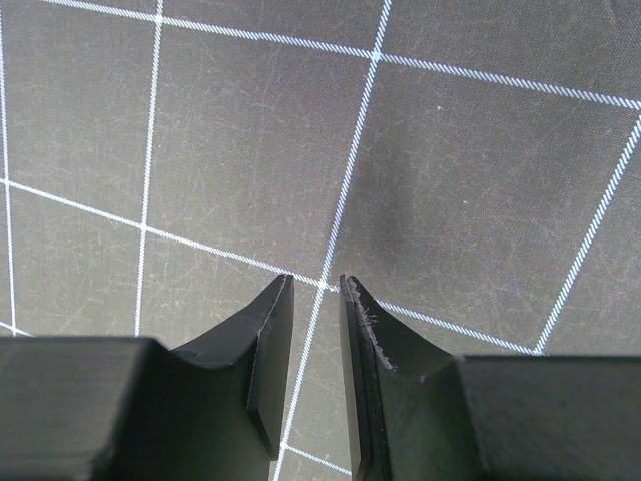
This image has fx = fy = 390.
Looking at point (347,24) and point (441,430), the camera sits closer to point (441,430).
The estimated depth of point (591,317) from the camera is 0.17 meters.
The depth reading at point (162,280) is 0.23 meters.
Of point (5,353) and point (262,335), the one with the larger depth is point (262,335).
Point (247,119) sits 0.19 meters from the camera.
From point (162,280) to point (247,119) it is 0.11 meters.
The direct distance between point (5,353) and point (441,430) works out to 0.04 meters.
